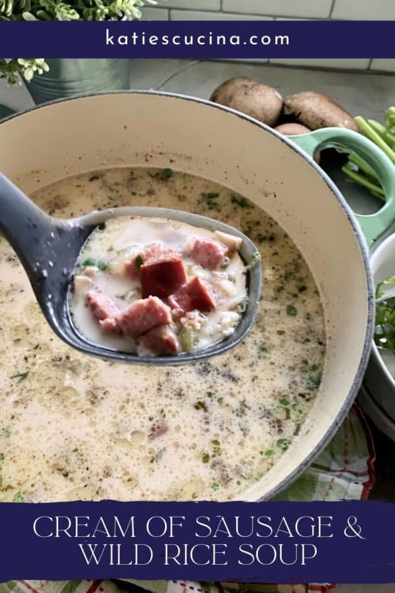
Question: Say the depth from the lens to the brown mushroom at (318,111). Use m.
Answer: around 0.777 m

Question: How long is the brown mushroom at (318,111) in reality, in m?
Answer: around 0.065 m

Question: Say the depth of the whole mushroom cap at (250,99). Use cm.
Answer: around 78.0 cm

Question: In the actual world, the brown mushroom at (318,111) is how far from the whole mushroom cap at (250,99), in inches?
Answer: around 2.3 in

